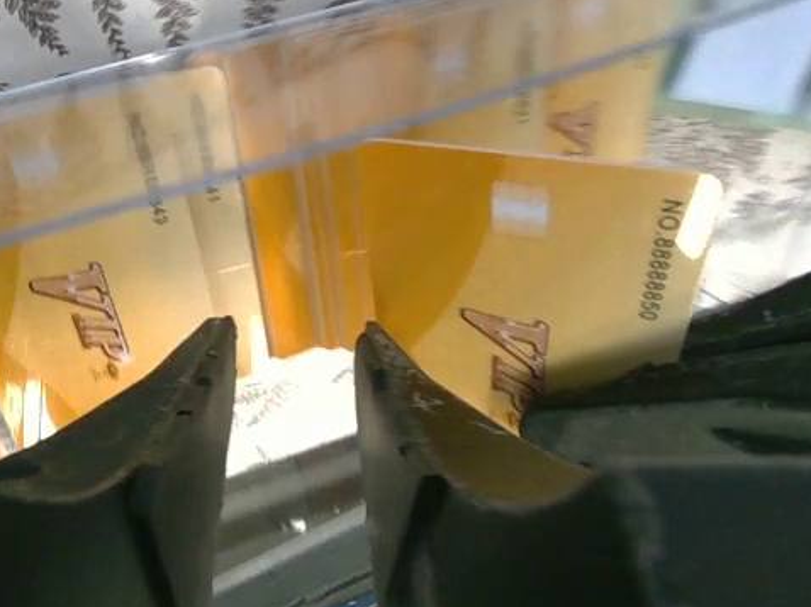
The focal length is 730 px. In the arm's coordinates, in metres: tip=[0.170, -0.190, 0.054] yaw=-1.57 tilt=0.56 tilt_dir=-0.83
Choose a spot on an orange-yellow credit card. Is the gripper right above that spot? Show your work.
Orange-yellow credit card: pixel (535, 251)
Going straight down, the gripper lands at: (237, 262)
Offset right in the image ≈ 0.037 m
Offset up in the image ≈ 0.024 m
Image right, in the arm's axes = (cos(yaw), sin(yaw)) = (cos(-1.57), sin(-1.57)) = (0.001, -1.000)
Image up, in the arm's axes = (-sin(yaw), cos(yaw)) = (1.000, 0.001)
Move = offset right * image right + offset up * image up = 0.037 * (0.001, -1.000) + 0.024 * (1.000, 0.001) = (0.024, -0.037) m
New position = tip + move = (0.170, -0.190) + (0.024, -0.037) = (0.194, -0.227) m
Distance to move = sqrt(0.024^2 + (-0.037)^2) = 0.044 m
Lined up (within 0.02 m)? 0.044 >= 0.02, so no
